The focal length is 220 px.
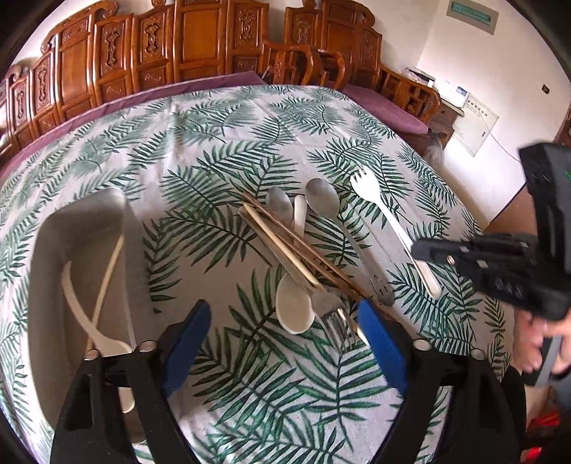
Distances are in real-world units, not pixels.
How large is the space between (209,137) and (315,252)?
9.77 inches

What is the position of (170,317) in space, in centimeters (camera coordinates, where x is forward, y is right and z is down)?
(15.8, -9.6, 6.2)

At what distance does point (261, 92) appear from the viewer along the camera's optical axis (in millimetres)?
449

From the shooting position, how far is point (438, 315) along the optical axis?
0.642ft

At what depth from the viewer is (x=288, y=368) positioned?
0.500ft

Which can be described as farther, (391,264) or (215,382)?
(391,264)

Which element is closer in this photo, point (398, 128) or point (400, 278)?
point (400, 278)

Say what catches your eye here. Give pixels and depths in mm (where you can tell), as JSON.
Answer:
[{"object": "chopstick", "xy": [109, 271], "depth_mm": 162}, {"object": "white plastic spoon", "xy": [294, 307], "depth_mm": 176}, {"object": "grey tray", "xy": [46, 250]}, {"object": "panel", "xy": [475, 125]}, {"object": "metal fork", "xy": [324, 302], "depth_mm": 174}]

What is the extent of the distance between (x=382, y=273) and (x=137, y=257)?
23.7cm

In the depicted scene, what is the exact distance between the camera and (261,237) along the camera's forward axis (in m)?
0.216

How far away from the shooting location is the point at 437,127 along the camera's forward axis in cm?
110.7

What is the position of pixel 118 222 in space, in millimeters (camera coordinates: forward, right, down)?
(182, -175, -22)

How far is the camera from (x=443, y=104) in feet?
3.085

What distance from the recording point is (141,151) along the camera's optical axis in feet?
0.886

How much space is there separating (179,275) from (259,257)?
7.7 centimetres

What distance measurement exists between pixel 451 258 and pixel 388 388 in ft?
0.407

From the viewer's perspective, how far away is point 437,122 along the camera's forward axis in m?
1.065

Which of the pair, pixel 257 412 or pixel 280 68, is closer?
pixel 257 412
